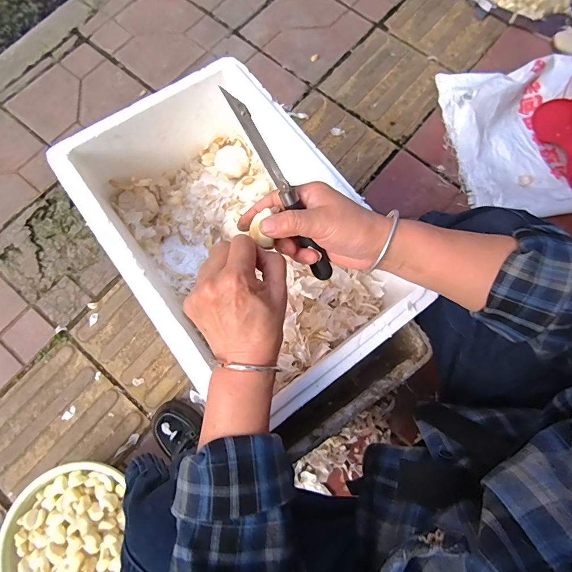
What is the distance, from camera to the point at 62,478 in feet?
2.12

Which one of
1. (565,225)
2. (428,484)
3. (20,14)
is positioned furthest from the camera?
(20,14)

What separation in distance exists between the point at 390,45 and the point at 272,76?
14.53 inches

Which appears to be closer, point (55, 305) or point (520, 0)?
point (55, 305)

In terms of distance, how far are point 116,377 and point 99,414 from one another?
8.5 cm

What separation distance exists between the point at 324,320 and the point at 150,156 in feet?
1.21

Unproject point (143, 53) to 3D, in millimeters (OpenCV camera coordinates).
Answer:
(-415, -677, 1004)

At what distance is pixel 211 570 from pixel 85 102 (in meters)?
1.14

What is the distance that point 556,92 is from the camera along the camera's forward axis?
948 millimetres

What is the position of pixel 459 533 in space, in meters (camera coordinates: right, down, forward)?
(0.103, 0.146, 0.204)

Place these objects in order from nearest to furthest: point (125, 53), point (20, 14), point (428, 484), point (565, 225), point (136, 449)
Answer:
point (428, 484), point (136, 449), point (565, 225), point (125, 53), point (20, 14)

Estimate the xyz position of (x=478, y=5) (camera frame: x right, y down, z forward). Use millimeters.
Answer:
(589, -860, 1059)

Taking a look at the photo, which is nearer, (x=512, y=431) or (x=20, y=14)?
(x=512, y=431)

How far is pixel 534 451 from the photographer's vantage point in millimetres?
215

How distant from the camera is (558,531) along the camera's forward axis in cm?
17.6

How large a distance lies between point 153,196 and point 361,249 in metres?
0.40

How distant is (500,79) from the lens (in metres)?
0.89

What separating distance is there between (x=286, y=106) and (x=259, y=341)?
882mm

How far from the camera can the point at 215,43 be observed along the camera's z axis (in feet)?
3.34

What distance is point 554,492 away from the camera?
0.628 feet

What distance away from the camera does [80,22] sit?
1.03 m

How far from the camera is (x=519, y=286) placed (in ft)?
0.94

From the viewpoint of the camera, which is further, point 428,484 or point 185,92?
point 185,92
